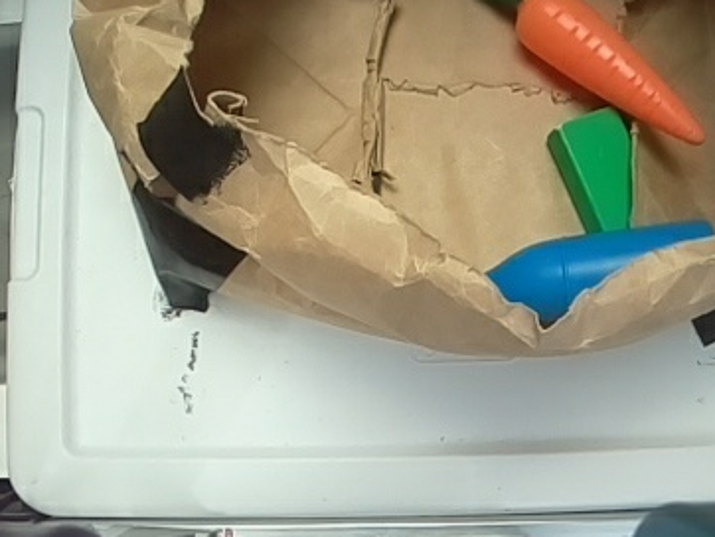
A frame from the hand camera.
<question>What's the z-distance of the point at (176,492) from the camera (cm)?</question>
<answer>27.2 centimetres</answer>
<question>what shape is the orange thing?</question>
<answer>it's a long cone that tapers to a point, like a carrot.</answer>
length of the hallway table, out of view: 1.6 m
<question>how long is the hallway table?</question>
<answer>1.6 m</answer>
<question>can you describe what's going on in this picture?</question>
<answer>a crumpled brown paper bag, opened up like a bowl, sits on a white plastic surface with rounded corners. inside it are a few colourful things, including an orange toy carrot, a green wedge-like piece and a smooth blue object. there are black patches on the bag and some dark scuffs on the white plastic.</answer>
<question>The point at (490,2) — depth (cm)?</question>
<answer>31.3 centimetres</answer>
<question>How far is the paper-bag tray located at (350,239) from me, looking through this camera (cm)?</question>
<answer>17.2 centimetres</answer>
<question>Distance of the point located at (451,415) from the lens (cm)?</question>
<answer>27.7 centimetres</answer>
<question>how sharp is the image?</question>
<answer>a bit soft and low-res</answer>
